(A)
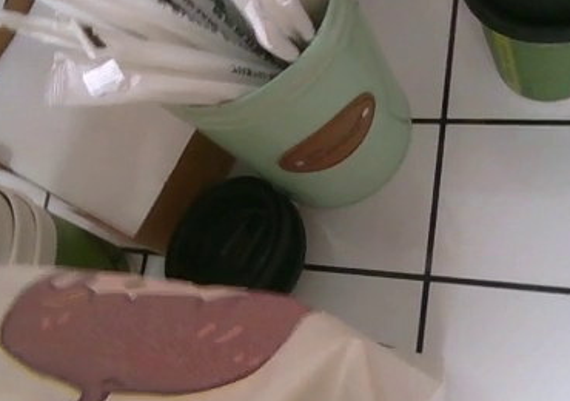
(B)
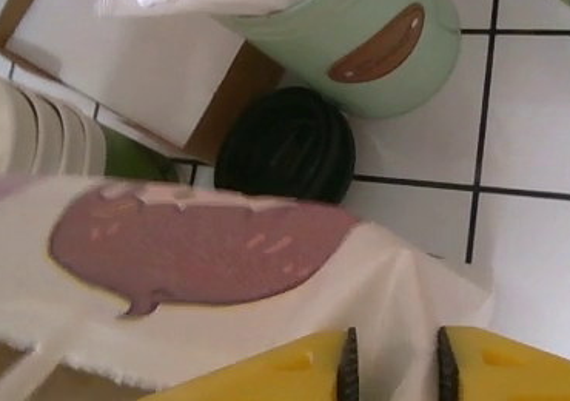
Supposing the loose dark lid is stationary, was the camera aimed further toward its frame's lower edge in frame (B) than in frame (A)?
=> yes
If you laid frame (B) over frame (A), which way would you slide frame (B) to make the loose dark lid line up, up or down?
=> down
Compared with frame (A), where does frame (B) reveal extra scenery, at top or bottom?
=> bottom
